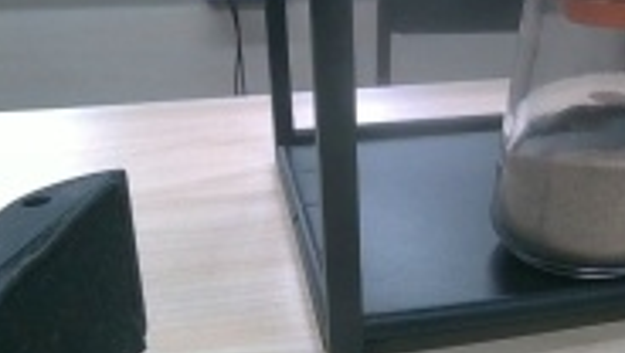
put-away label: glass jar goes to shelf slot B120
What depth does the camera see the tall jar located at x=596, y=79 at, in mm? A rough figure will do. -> 291
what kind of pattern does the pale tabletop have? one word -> woodgrain
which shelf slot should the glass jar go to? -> slot B120
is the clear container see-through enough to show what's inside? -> yes, you can see the grainy stuff inside it.
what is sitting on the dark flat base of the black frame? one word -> jar
